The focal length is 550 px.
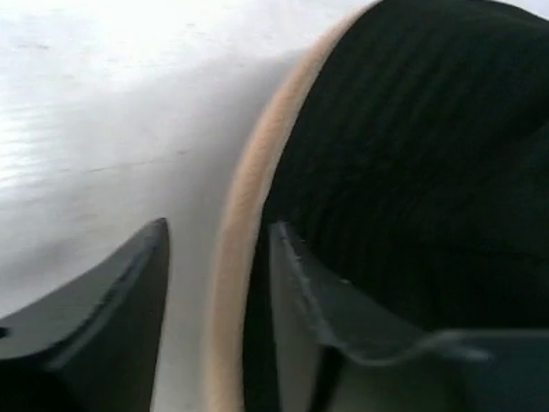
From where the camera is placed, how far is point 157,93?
10.34 inches

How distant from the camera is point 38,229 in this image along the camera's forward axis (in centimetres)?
23.1

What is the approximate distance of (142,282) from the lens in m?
0.111

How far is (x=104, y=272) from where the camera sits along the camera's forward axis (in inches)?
4.07

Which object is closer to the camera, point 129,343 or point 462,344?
point 462,344

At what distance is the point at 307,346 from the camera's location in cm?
8.2

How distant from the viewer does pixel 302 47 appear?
0.312m

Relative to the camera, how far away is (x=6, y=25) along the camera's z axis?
0.735ft

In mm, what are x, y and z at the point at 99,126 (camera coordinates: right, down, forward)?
(-81, -37, 246)

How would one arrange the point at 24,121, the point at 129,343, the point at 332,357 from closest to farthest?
1. the point at 332,357
2. the point at 129,343
3. the point at 24,121

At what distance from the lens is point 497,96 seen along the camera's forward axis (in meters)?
0.221

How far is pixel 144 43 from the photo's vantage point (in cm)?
25.9

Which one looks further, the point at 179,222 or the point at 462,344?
the point at 179,222

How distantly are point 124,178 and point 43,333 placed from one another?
0.610ft

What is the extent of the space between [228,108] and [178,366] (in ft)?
0.432

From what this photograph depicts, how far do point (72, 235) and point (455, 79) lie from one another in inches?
6.89

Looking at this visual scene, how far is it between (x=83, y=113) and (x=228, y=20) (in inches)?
3.72

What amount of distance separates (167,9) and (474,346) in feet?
0.866

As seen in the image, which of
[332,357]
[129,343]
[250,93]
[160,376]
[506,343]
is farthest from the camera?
[250,93]

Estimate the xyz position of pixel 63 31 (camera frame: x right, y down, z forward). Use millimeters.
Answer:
(-96, -79, 238)

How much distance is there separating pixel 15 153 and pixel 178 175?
76 millimetres

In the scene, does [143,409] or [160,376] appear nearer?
[143,409]

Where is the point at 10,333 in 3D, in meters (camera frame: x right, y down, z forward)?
(-0.036, 0.017, 0.073)
